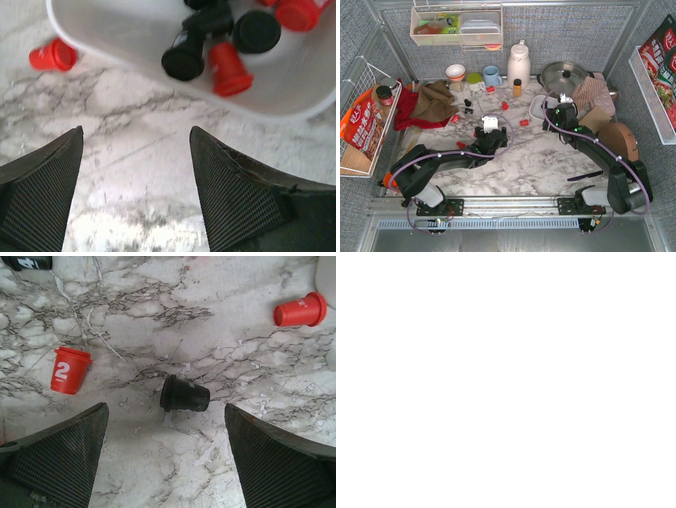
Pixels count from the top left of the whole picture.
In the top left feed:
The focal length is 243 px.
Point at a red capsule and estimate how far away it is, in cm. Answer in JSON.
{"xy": [52, 55], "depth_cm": 24.6}
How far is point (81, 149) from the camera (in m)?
0.144
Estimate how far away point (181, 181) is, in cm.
25.0
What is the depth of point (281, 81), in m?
0.225
